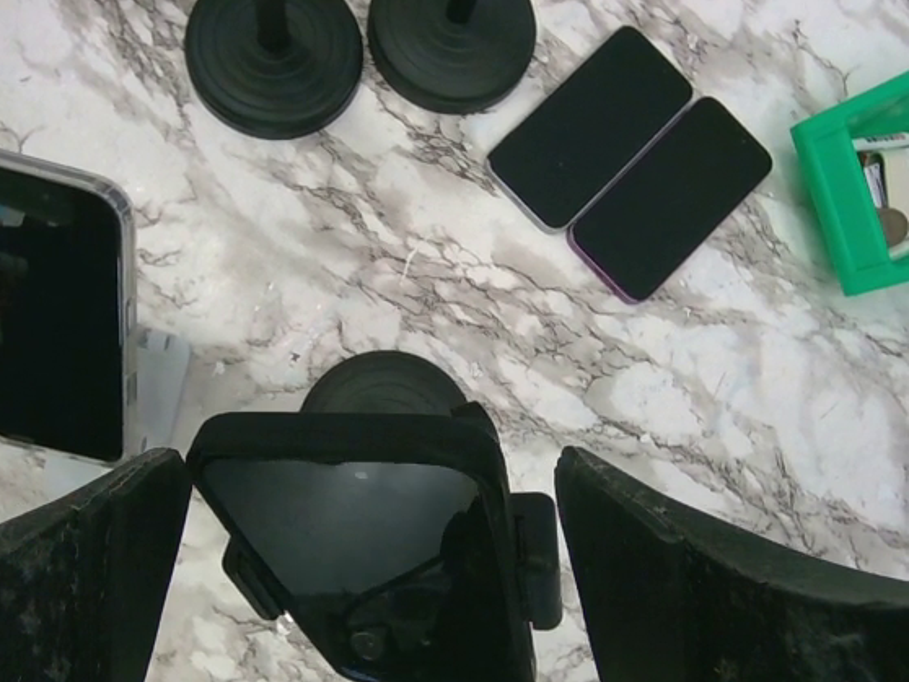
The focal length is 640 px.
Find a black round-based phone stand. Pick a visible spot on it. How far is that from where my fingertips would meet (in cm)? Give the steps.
Where the fingertips would meet: at (367, 462), depth: about 14.9 cm
Black round-based phone stand: at (274, 49), depth: about 38.9 cm
Ahead = object depth - fingertip depth = 38.9 - 14.9 = 24.0 cm
Right of the fingertips: about -6.7 cm
Down from the fingertips: about -22.2 cm
Distance = sqrt(ahead^2 + right^2 + down^2) = sqrt(24.0^2 + (-6.7)^2 + (-22.2)^2) = 33.4 cm
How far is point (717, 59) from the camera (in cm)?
44.5
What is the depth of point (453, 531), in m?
0.146
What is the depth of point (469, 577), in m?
0.157
